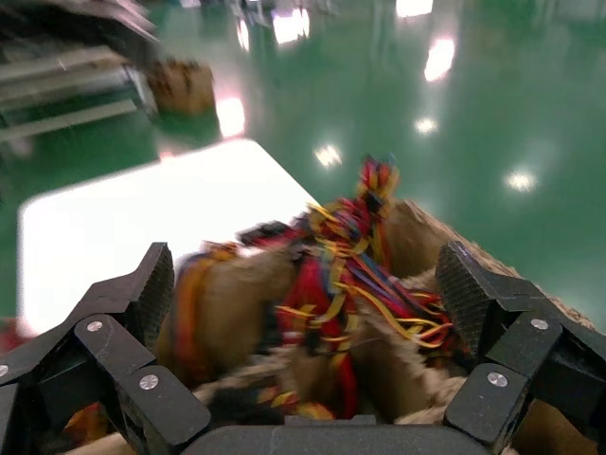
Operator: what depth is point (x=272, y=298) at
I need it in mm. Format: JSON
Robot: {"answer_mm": 392}
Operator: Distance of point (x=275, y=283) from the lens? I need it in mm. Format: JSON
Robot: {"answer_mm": 384}
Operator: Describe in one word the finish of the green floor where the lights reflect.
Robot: Glossy
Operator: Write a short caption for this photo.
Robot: Gripper above a box of colourful wires
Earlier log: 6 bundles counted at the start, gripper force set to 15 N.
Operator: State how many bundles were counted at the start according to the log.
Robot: 6 bundles
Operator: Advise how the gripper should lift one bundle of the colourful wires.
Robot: Grip gently and lift slowly to avoid tangling
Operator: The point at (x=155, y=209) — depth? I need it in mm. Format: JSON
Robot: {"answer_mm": 856}
